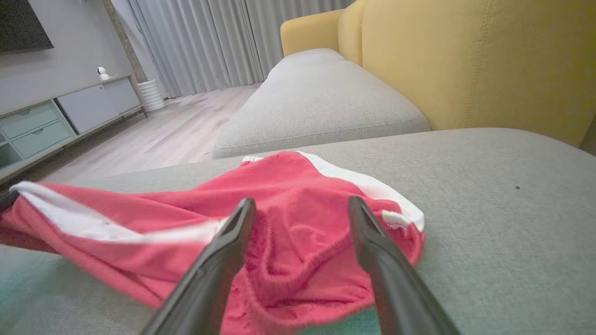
### Using depth, how far is the yellow backrest near (489, 60) from pixel (192, 70)? Report lengths in centimeters.
388.5

### Relative to the camera, is the yellow backrest near (489, 60) farther off than pixel (454, 181)? Return a boolean.
true

### Need to know the nearer one: pixel (52, 67) or pixel (472, 281).
pixel (472, 281)

### What's the 3D distance pixel (52, 67) to pixel (472, 281)? Report lengths in centimeters.
323.3

### Tell me how far it is between pixel (174, 128) and pixel (73, 99). Report lengths in centimeters.
82.4

